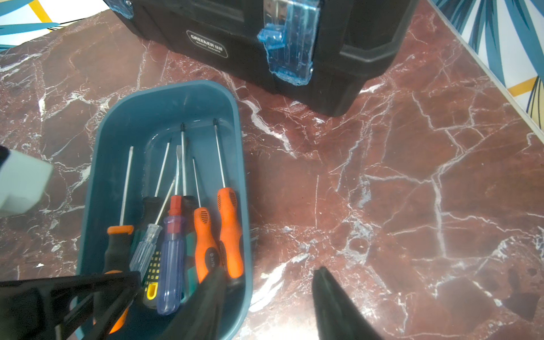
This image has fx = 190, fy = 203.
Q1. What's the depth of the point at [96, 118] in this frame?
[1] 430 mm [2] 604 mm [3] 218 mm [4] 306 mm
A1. 4

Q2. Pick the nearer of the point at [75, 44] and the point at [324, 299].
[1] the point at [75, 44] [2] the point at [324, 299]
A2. 2

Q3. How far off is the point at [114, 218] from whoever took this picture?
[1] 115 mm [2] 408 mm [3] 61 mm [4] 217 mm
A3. 4

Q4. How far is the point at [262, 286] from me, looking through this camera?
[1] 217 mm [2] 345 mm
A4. 1

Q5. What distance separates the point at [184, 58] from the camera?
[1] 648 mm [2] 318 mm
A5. 2

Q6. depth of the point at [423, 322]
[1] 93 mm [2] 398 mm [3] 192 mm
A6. 3

